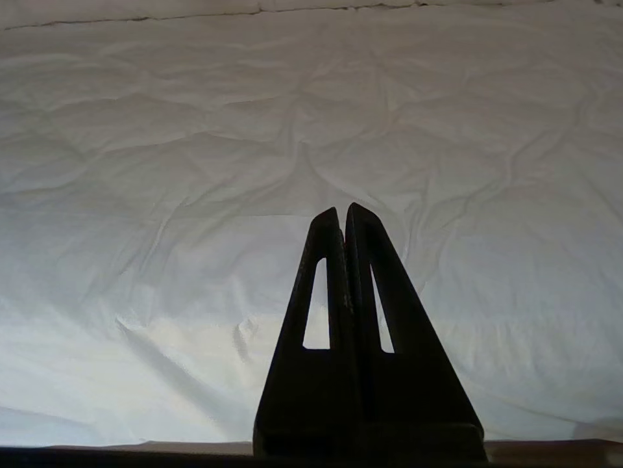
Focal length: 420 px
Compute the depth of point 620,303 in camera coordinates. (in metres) 0.436 metres.
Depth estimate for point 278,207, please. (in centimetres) 52.1 centimetres.
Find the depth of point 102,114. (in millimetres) 720 millimetres.
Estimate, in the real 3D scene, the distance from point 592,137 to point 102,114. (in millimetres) 788 millimetres.
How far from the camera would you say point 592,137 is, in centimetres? 63.0 centimetres.
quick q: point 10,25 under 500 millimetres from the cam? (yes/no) No.
